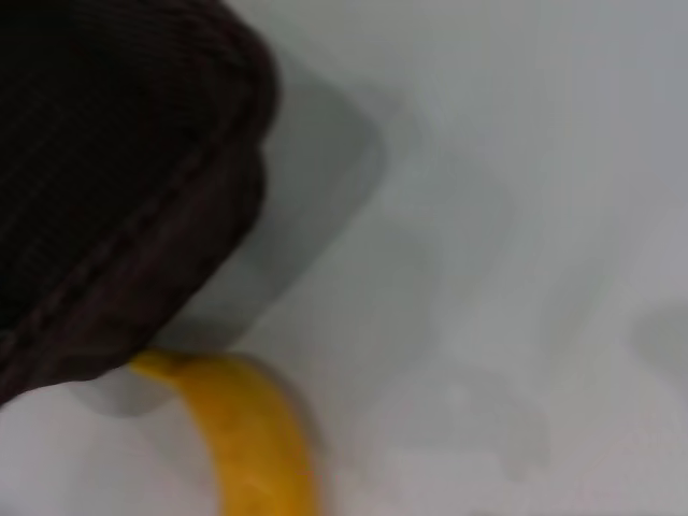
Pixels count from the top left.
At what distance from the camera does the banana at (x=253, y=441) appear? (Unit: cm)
26.7cm.
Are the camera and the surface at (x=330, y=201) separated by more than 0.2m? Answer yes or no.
Yes.
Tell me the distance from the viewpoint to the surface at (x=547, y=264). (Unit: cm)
28.9cm.
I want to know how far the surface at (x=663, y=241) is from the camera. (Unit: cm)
28.2cm.
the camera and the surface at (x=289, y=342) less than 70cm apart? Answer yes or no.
Yes.
